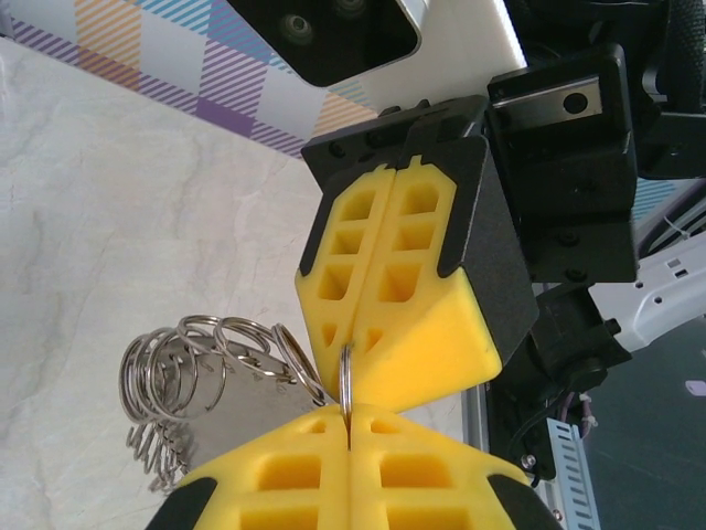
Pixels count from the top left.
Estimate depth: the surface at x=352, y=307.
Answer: 4 inches.
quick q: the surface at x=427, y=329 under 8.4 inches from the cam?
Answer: Yep.
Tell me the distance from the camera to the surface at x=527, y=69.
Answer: 5 inches.
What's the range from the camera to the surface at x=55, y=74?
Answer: 21 inches.
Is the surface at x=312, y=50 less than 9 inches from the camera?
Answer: Yep.
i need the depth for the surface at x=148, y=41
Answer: 23 inches.
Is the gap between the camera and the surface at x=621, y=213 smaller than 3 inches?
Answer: Nope.
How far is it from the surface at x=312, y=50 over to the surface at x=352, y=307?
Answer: 3 inches.
